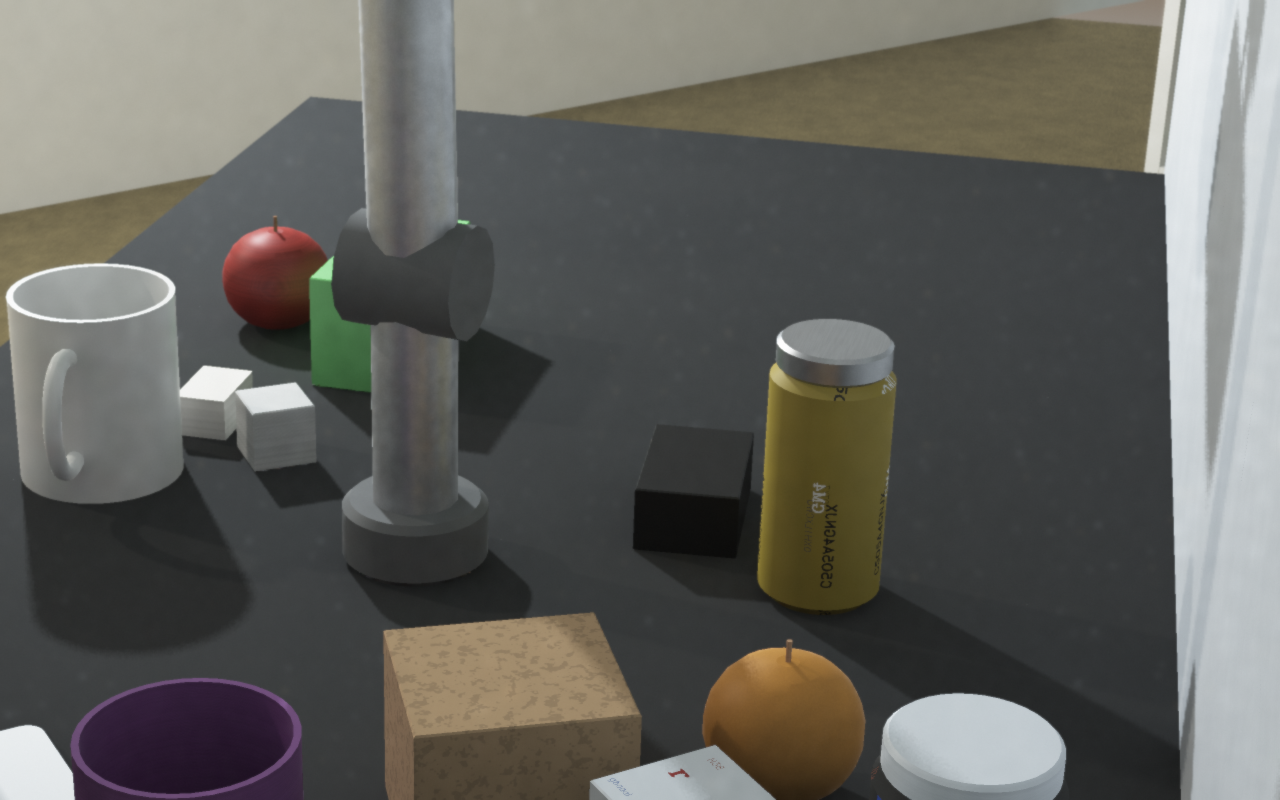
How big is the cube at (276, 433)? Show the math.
Physical span ~ 4.8 cm
Edge pixels: (270, 386), (281, 467)
Span in the image = sqrt((281 - 270)**2 + (467 - 386)**2) = 82 px
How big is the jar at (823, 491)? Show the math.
Physical span ~ 15.0 cm
Edge pixels: (813, 613), (838, 319)
Span in the image = sqrt((838 - 813)**2 + (613 - 319)**2) = 295 px
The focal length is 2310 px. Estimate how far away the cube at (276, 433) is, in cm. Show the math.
Distance = focal length * physical span / span in the image = 2310 * 4.8 / 82 = 135.2 cm
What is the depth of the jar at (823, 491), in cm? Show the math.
Distance = focal length * physical span / span in the image = 2310 * 15.0 / 295 = 117.5 cm
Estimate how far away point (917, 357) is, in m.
1.506
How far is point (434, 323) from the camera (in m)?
1.137
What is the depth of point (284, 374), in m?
1.445
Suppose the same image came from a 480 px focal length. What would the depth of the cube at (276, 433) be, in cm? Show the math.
Distance = focal length * physical span / span in the image = 480 * 4.8 / 82 = 28.1 cm
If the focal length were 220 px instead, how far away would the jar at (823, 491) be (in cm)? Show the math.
Distance = focal length * physical span / span in the image = 220 * 15.0 / 295 = 11.2 cm
